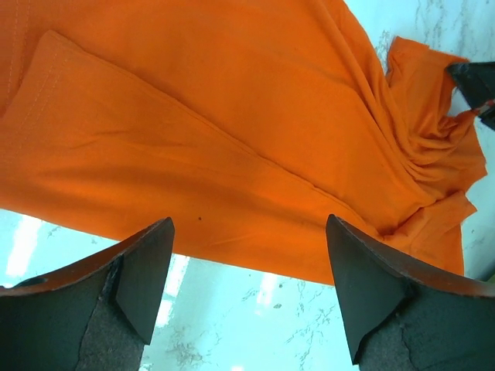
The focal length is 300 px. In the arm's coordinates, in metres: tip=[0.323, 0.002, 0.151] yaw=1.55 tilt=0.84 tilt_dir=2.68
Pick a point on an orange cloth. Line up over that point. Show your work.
Orange cloth: at (243, 120)
Spot straight below the gripper: (184, 188)
Gap right in the picture ≈ 0.057 m
Gap up in the picture ≈ 0.061 m
Picture right, in the arm's axes = (cos(yaw), sin(yaw)) = (cos(1.55), sin(1.55)) = (0.021, 1.000)
Picture up, in the arm's axes = (-sin(yaw), cos(yaw)) = (-1.000, 0.021)
Move = gap right × picture right + gap up × picture up = 0.057 × (0.021, 1.000) + 0.061 × (-1.000, 0.021) = (-0.060, 0.058) m
Goal = tip + move = (0.323, 0.002) + (-0.060, 0.058) = (0.263, 0.060) m
Length of the move = √((-0.060)² + 0.058²) = 0.083 m
Lined up before the move (within 0.02 m)? 0.083 ≥ 0.02, so no
